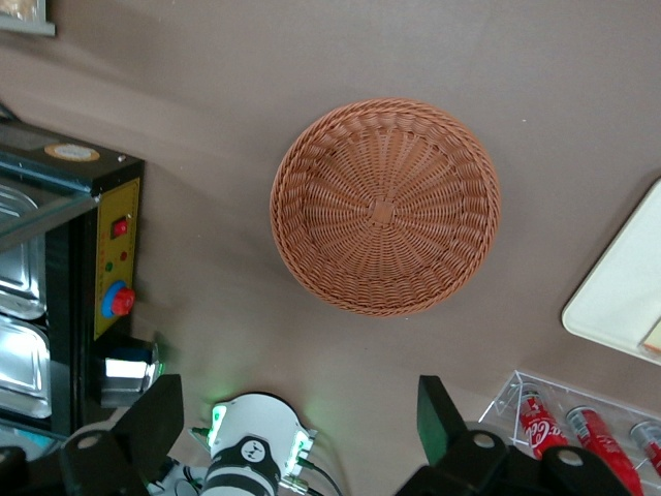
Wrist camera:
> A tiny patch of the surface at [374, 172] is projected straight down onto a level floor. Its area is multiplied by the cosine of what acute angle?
about 1°
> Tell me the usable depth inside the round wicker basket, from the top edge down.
about 4.4 cm
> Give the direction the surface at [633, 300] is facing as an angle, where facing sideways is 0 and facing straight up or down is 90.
about 90°
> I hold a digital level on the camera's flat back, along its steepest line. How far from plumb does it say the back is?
about 65°
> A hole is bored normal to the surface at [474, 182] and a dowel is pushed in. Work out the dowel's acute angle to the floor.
about 30°
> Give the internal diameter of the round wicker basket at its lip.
about 27.2 cm
